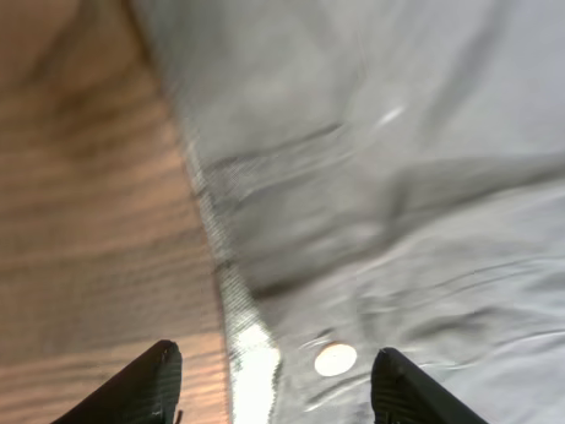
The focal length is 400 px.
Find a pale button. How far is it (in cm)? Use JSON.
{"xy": [333, 362], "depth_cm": 18.4}
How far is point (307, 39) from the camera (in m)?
0.13
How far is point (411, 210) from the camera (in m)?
0.16
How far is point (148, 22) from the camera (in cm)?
11.7
